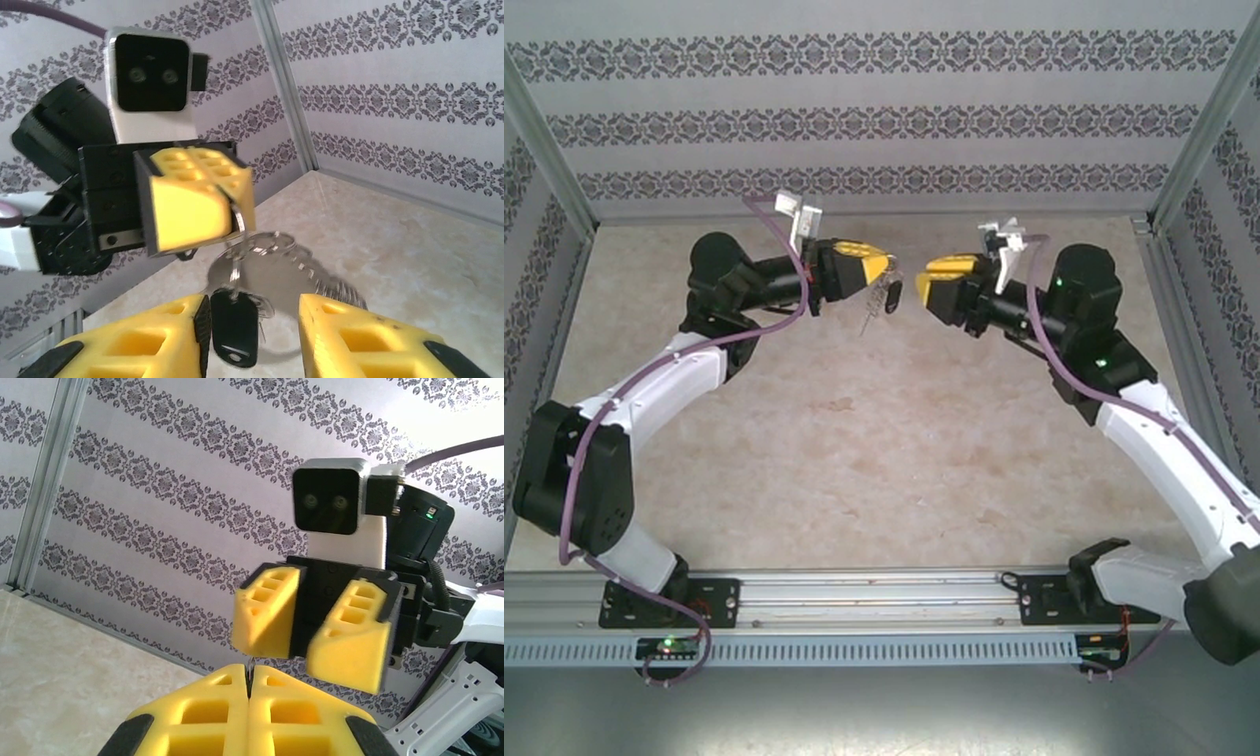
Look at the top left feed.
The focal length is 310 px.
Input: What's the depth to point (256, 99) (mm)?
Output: 823 millimetres
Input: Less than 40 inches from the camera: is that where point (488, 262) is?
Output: yep
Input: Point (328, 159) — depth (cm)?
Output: 88.4 centimetres
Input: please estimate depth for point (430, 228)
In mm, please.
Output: 570 millimetres
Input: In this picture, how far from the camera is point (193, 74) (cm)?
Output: 18.8 centimetres
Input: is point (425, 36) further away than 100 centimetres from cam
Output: nope
